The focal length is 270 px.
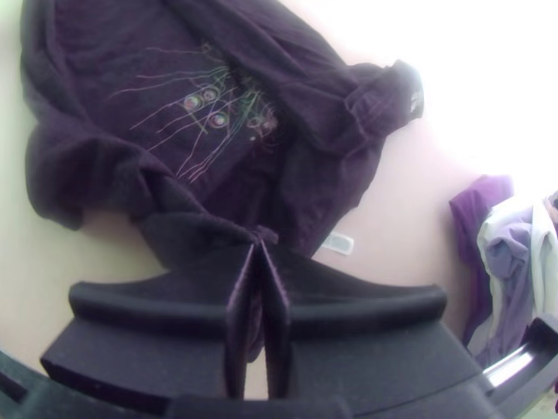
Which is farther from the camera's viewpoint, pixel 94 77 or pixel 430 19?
pixel 430 19

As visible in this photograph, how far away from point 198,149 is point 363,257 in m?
0.177

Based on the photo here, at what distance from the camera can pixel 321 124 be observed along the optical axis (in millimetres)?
215

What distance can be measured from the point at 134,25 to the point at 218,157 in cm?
19.9

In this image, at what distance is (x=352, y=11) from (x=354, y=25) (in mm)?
42

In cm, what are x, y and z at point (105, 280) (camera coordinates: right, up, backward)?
(-13.2, -6.0, -17.0)

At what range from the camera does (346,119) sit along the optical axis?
0.211m

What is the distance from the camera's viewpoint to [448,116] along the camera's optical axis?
13.35 inches

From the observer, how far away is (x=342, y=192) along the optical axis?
0.217 meters

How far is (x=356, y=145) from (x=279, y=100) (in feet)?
0.255

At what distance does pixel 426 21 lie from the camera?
402 millimetres

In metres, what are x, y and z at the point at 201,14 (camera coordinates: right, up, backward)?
(-0.083, 0.214, -0.227)

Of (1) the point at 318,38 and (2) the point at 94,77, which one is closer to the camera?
(2) the point at 94,77

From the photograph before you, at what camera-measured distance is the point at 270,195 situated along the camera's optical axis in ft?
0.704

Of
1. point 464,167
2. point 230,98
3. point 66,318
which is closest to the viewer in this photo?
point 66,318

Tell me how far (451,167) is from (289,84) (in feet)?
0.840

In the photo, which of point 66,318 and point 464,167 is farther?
point 464,167

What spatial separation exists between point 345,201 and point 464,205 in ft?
0.563

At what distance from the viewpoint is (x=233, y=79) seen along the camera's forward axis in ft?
0.762

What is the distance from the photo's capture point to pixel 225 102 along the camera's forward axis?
8.99 inches

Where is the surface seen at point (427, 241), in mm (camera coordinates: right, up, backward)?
(169, -41, -270)

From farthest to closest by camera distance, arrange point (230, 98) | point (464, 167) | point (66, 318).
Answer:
point (464, 167) → point (230, 98) → point (66, 318)

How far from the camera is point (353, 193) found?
22.8 cm
